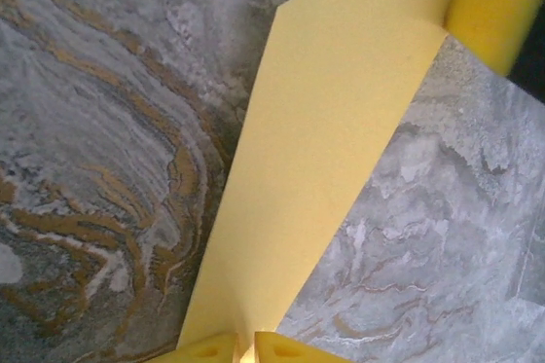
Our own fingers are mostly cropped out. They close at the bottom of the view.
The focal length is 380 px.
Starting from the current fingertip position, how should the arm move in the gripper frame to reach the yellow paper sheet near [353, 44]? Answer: It's 1.0 in right, 2.7 in up and 1.2 in forward.
